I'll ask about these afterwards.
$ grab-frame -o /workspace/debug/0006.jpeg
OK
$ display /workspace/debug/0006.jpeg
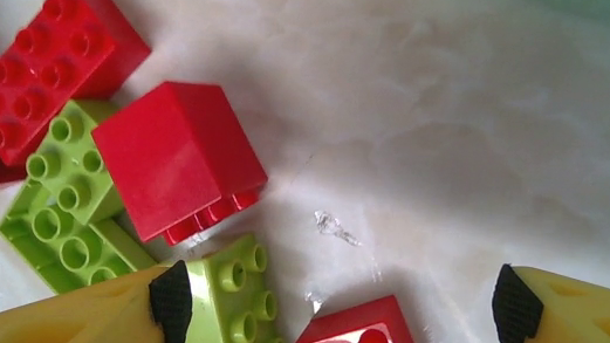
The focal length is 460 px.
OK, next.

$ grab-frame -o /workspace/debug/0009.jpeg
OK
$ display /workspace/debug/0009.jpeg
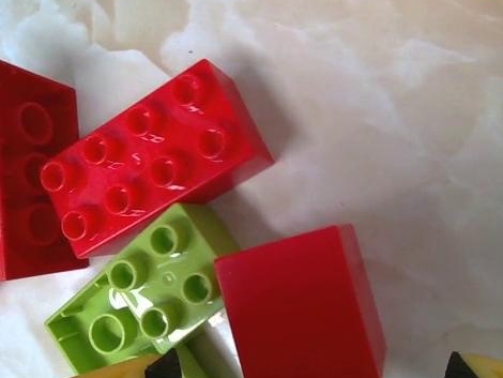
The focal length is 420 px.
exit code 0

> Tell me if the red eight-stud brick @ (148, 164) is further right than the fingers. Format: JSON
{"estimate": false}
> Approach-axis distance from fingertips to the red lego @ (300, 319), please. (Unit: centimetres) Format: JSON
{"estimate_cm": 0.9}
